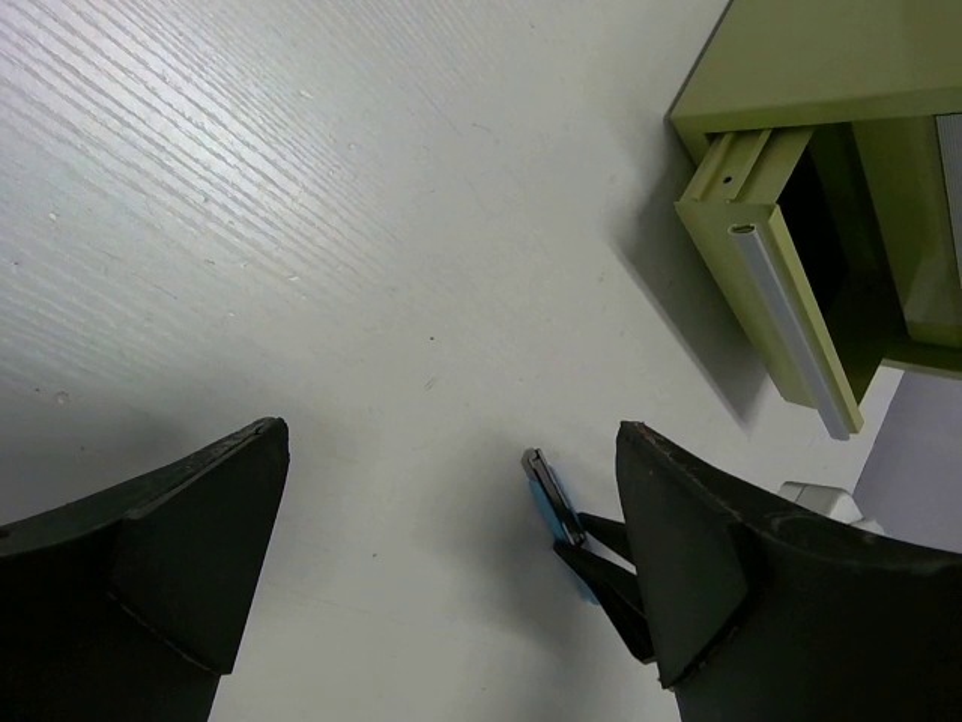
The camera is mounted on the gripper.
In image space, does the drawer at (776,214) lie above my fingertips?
yes
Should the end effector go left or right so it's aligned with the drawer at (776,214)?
right
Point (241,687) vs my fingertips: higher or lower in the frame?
lower
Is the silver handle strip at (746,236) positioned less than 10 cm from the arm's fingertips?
no
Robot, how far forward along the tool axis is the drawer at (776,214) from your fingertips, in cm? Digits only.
15.2
